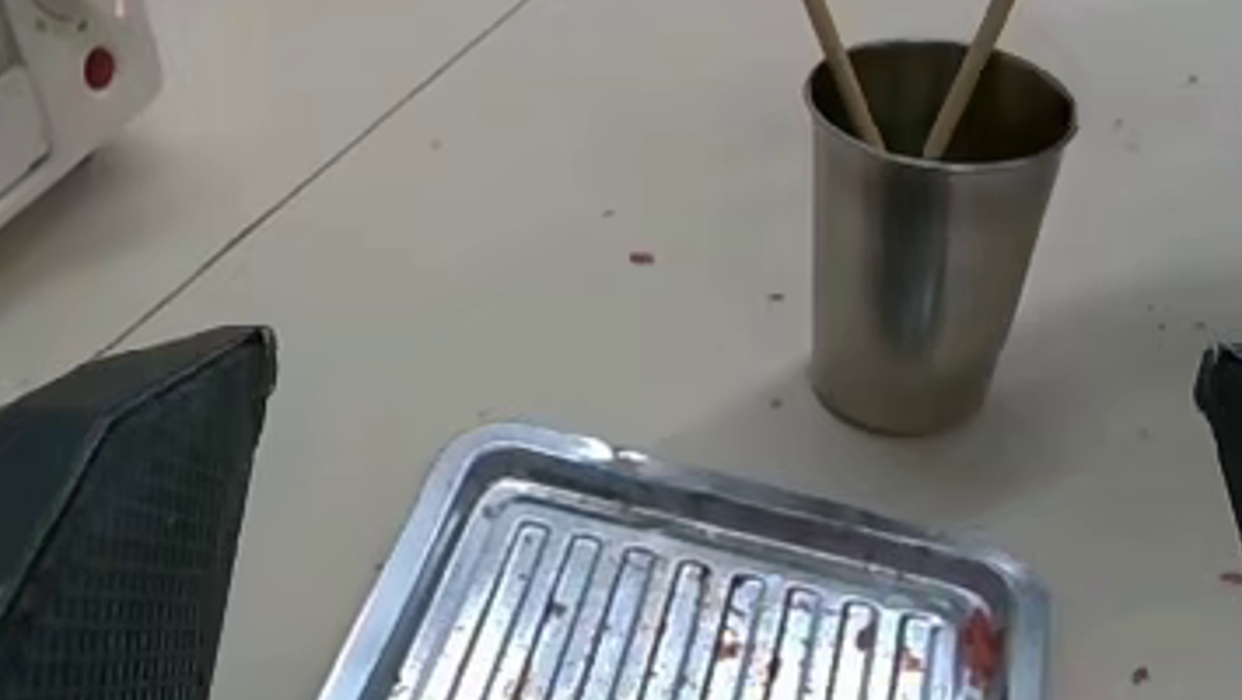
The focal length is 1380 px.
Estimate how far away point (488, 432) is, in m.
0.335
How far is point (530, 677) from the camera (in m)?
0.279
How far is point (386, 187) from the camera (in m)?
0.430
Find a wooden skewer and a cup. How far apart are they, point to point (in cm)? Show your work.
Wooden skewer: pixel (865, 134), depth ≈ 32.1 cm
Cup: pixel (918, 239), depth ≈ 30.4 cm
Difference in the image plane ≈ 2.7 cm
Depth difference = 32.1 − 30.4 = 1.7 cm
Distance = √(difference in the image plane² + depth difference²) = √(2.7² + 1.7²) = 3.2 cm
